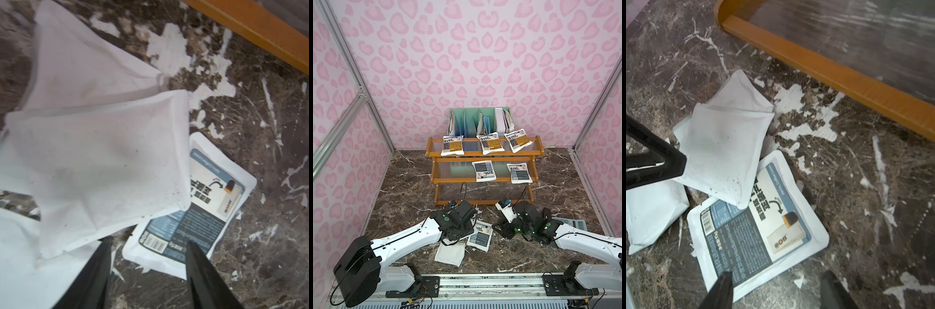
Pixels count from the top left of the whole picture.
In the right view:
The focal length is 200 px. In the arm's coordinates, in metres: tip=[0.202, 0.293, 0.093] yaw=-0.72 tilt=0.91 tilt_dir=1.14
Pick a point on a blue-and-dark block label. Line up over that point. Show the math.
Blue-and-dark block label: pixel (757, 234)
Spot straight below the gripper: (810, 273)
Error right in the image ≈ -0.048 m
Error up in the image ≈ 0.031 m
Image right, in the arm's axes = (cos(yaw), sin(yaw)) = (cos(-0.72), sin(-0.72)) = (0.752, -0.659)
Image up, in the arm's axes = (-sin(yaw), cos(yaw)) = (0.659, 0.752)
Move = error right × image right + error up × image up = -0.048 × (0.752, -0.659) + 0.031 × (0.659, 0.752) = (-0.016, 0.055) m
Target = tip + move = (0.202, 0.293) + (-0.016, 0.055) = (0.186, 0.348) m
Length of the move = √((-0.016)² + 0.055²) = 0.057 m
Lined up before the move (within 0.02 m)? 0.057 ≥ 0.02, so no
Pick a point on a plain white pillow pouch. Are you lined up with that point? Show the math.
Plain white pillow pouch: pixel (722, 152)
Spot straight below the gripper: (810, 273)
Error right in the image ≈ -0.085 m
Error up in the image ≈ 0.110 m
Image right, in the arm's axes = (cos(yaw), sin(yaw)) = (cos(-0.72), sin(-0.72)) = (0.752, -0.659)
Image up, in the arm's axes = (-sin(yaw), cos(yaw)) = (0.659, 0.752)
Move = error right × image right + error up × image up = -0.085 × (0.752, -0.659) + 0.110 × (0.659, 0.752) = (0.009, 0.139) m
Target = tip + move = (0.202, 0.293) + (0.009, 0.139) = (0.211, 0.432) m
Length of the move = √(0.009² + 0.139²) = 0.139 m
Lined up (within 0.02 m)? 0.139 ≥ 0.02, so no
